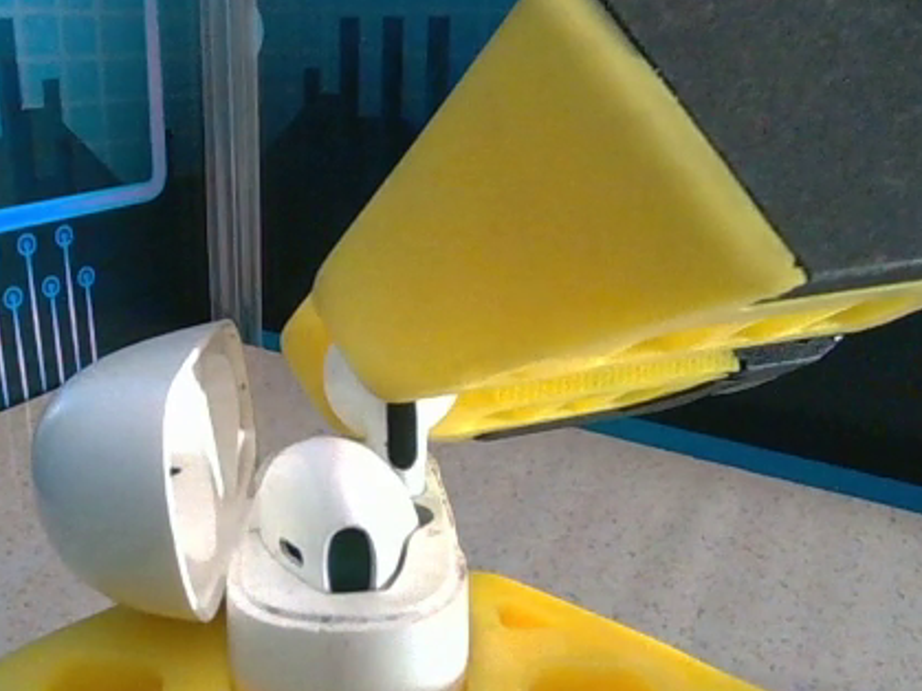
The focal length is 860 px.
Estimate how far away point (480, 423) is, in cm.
11.0
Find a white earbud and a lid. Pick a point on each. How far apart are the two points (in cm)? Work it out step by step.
White earbud: at (337, 518), depth ≈ 6.5 cm
Lid: at (144, 443), depth ≈ 6.5 cm
Offset in the image plane ≈ 1.6 cm
Depth offset = 6.5 - 6.5 = 0.0 cm
Distance = √(offset in the image plane² + depth offset²) = √(1.6² + 0.0²) = 1.6 cm
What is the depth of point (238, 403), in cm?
9.0
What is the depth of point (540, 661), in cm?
6.8
